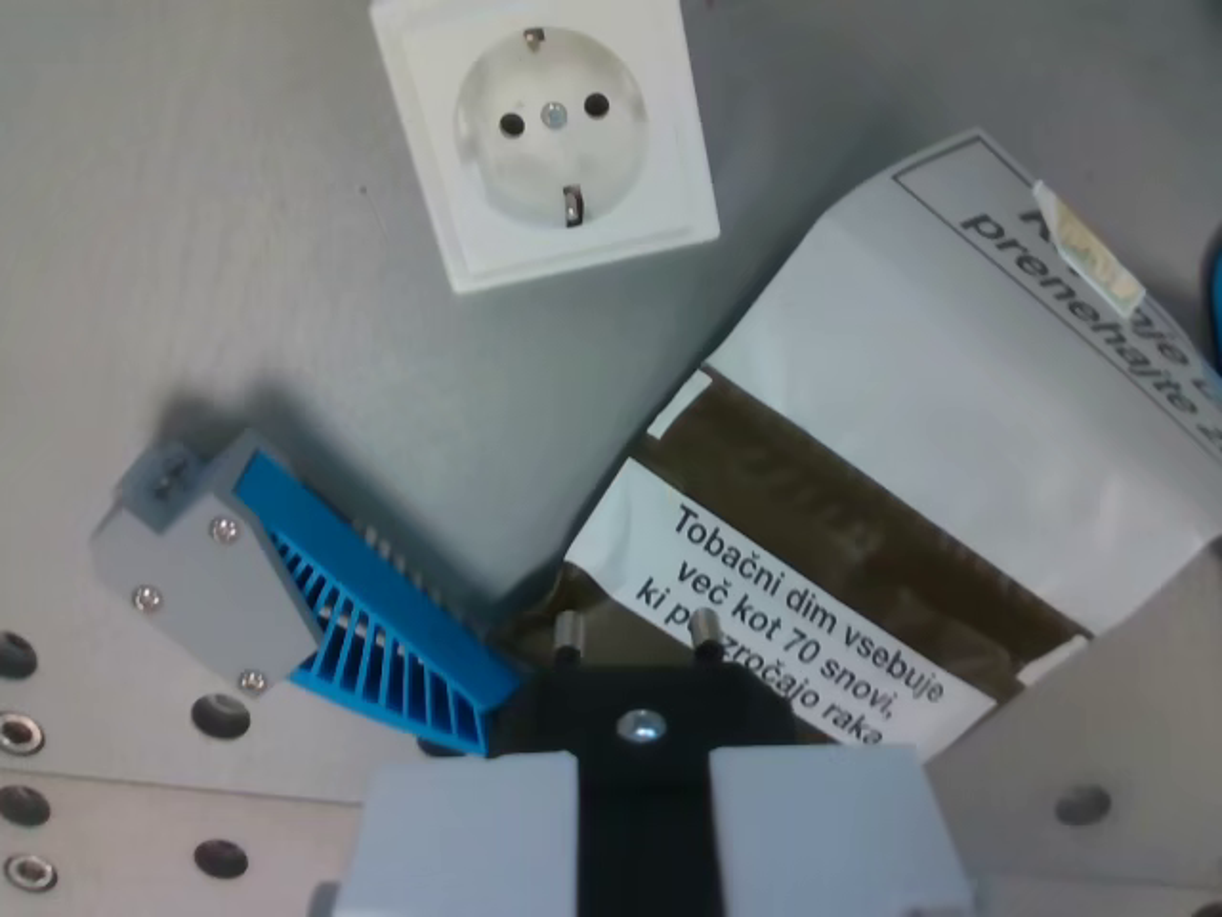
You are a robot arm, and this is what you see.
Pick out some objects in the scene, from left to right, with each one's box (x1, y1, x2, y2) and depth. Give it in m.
blue gray plastic part: [235, 453, 519, 753], 0.322 m
white power socket: [370, 0, 720, 292], 0.256 m

